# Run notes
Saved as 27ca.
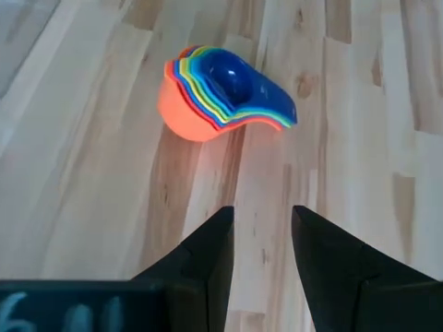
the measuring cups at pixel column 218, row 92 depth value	25.4 cm.
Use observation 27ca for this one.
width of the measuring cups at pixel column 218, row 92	7.5 cm.
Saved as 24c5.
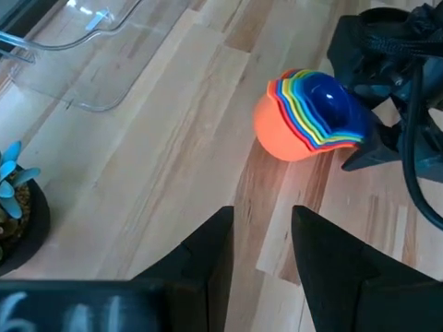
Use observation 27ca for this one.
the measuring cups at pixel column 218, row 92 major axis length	11.4 cm.
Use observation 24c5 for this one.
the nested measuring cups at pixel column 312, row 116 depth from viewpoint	25.3 cm.
